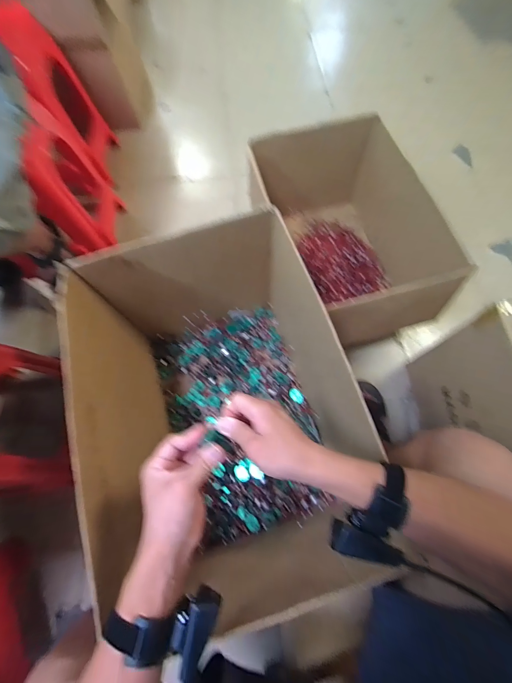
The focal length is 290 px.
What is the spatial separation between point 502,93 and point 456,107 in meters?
0.192

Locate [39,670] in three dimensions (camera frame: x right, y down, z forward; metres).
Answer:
(-0.251, 0.380, 0.333)

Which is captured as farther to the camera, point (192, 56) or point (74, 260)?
point (192, 56)

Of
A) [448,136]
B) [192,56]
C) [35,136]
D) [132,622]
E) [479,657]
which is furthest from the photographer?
[192,56]

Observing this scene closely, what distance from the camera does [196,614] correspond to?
0.965 ft

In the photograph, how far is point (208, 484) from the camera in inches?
31.82

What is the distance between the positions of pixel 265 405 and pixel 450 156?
1.707 metres

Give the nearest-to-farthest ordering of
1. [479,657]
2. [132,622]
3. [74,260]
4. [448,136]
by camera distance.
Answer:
[132,622], [479,657], [74,260], [448,136]

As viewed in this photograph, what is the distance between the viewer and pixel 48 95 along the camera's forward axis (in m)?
0.960

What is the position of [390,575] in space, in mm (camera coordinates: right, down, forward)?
(175, 303, 373)

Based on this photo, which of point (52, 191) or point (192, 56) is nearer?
point (52, 191)

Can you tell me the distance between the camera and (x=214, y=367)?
0.928m

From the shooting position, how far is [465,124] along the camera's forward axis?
4.528 ft

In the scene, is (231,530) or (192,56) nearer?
(231,530)

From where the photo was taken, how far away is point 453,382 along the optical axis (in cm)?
68.9

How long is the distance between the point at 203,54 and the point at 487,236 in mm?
1939

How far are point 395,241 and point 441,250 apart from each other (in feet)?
0.673

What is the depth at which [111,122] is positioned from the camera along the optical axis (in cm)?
135.0

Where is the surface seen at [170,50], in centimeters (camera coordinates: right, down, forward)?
(-53.3, -181.7, 180.0)

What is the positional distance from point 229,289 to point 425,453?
615mm

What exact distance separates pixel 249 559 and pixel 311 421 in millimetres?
375

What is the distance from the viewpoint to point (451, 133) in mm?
1420

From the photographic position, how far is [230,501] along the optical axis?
78.9cm
